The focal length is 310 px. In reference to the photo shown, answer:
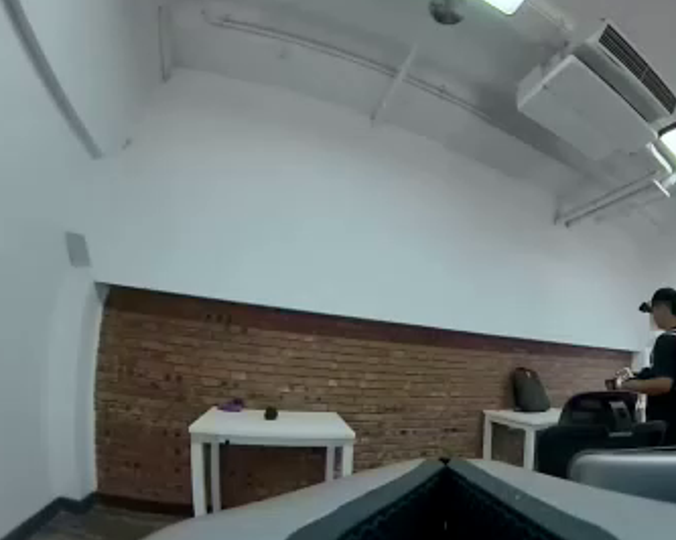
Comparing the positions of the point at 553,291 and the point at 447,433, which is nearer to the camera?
the point at 447,433

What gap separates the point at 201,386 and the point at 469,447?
2.09 m

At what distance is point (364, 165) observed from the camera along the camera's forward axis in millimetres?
2278

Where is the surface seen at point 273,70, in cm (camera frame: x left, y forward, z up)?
(56.8, 229.3, 152.4)

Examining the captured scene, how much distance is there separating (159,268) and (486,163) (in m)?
2.64

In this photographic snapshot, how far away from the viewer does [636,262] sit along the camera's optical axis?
2.71 m

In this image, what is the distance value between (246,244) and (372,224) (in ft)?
2.78

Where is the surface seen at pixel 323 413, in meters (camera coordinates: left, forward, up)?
(0.133, 1.974, -0.951)

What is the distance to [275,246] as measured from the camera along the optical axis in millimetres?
2065

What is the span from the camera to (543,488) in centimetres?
6.0

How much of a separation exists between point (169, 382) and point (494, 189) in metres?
2.90

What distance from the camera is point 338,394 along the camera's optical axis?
2.07m

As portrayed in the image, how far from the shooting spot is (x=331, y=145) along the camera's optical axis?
2.27 m

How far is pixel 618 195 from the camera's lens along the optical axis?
6.896 ft

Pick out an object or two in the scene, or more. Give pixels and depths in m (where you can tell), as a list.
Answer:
- person (670, 366)
- white table (268, 431): 1.449 m

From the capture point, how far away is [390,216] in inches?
87.96

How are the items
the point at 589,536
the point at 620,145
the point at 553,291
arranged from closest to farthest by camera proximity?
1. the point at 589,536
2. the point at 620,145
3. the point at 553,291
